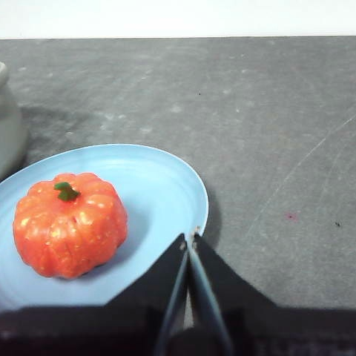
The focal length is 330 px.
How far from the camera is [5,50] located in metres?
0.750

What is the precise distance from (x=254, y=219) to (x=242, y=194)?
33 millimetres

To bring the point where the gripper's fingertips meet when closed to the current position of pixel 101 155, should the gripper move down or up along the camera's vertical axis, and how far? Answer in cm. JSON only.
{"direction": "up", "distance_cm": 4.9}

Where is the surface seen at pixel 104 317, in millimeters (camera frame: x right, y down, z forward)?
(-12, 23, 55)

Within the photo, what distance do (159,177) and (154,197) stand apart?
0.025 meters

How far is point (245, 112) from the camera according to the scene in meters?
0.432

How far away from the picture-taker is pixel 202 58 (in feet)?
1.997

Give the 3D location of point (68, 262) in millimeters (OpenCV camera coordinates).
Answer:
(-72, 56, 225)

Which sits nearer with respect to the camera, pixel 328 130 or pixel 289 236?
pixel 289 236

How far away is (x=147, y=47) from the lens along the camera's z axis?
685 mm

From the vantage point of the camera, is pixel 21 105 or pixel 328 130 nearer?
pixel 328 130

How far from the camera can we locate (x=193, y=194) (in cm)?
29.5

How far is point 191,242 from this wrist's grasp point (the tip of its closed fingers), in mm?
16

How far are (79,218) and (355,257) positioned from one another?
7.89 inches

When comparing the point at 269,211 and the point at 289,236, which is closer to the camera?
the point at 289,236

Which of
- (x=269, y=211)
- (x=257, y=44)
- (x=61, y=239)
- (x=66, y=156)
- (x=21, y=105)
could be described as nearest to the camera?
(x=61, y=239)

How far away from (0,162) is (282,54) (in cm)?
48.4

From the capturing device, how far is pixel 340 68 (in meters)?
0.511

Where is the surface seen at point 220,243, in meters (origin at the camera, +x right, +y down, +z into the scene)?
(0.034, 0.053, 0.268)

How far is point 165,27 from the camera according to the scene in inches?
28.61

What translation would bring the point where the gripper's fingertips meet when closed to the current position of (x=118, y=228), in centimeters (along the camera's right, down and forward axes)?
(-4.8, 1.1, 11.4)

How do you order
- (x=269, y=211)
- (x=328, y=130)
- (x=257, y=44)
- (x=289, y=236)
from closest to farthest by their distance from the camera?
(x=289, y=236)
(x=269, y=211)
(x=328, y=130)
(x=257, y=44)

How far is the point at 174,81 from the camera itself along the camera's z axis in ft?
1.753

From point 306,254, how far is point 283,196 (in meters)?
0.066

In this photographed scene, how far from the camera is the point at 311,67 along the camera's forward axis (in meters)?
0.527

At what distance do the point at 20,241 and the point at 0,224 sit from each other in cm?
8.8

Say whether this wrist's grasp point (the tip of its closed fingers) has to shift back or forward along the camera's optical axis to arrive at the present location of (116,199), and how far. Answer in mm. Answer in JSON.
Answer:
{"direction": "forward", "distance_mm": 115}
